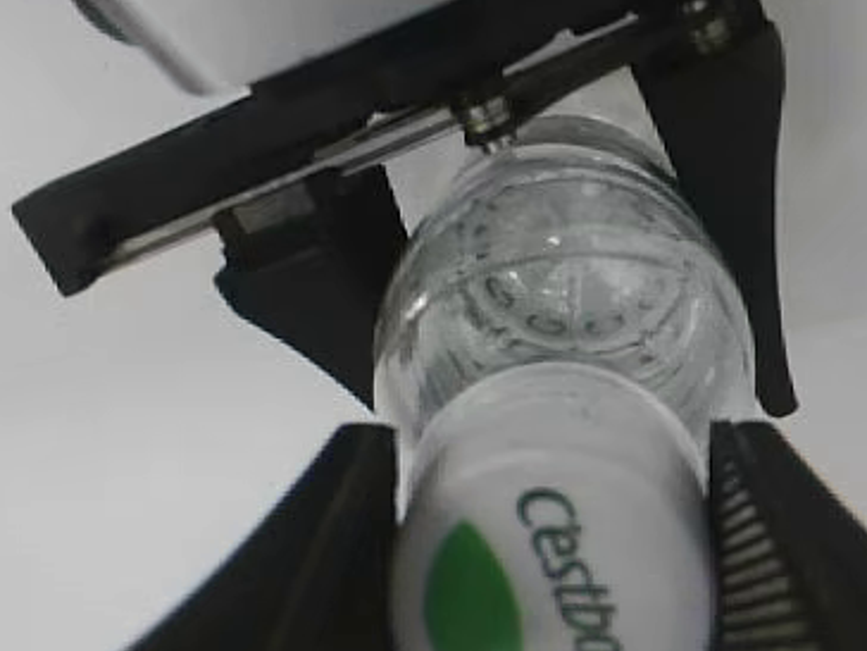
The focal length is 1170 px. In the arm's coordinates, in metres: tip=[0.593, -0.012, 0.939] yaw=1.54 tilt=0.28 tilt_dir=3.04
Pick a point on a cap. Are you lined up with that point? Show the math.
Cap: at (551, 599)
Going straight down, the gripper lands at: (556, 511)
Error right in the image ≈ -0.001 m
Error up in the image ≈ -0.003 m
Image right, in the arm's axes = (cos(yaw), sin(yaw)) = (cos(1.54), sin(1.54)) = (0.031, 1.000)
Image up, in the arm's axes = (-sin(yaw), cos(yaw)) = (-1.000, 0.031)
Move = error right * image right + error up * image up = -0.001 * (0.031, 1.000) + (-0.003) * (-1.000, 0.031) = (0.003, -0.001) m
New position = tip + move = (0.593, -0.012) + (0.003, -0.001) = (0.596, -0.013) m
Length of the move = sqrt(0.003^2 + (-0.001)^2) = 0.003 m
Lined up (within 0.02 m)? 0.003 < 0.02, so yes
